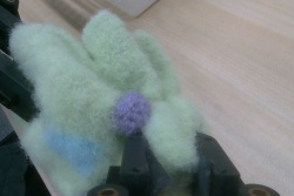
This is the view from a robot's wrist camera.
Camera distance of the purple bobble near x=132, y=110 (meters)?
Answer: Roughly 0.086 meters from the viewpoint.
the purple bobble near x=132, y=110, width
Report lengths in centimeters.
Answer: The purple bobble near x=132, y=110: about 1.4 centimeters.
